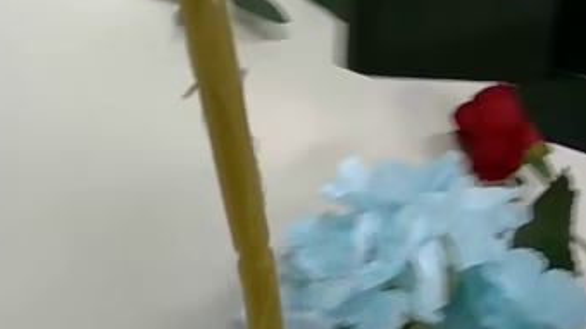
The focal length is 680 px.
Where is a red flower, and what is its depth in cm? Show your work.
Position in the image: (495, 131)
Edge pixels: (475, 96), (517, 170)
Apparent size = √((517 - 475)² + (170 - 96)²) = 85 px
Actual size ≈ 6.4 cm
Distance = focal length · actual size / apparent size = 680 · 6.4 / 85 = 51.2 cm
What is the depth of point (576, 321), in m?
0.35
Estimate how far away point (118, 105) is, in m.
0.42
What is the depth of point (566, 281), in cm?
35.7
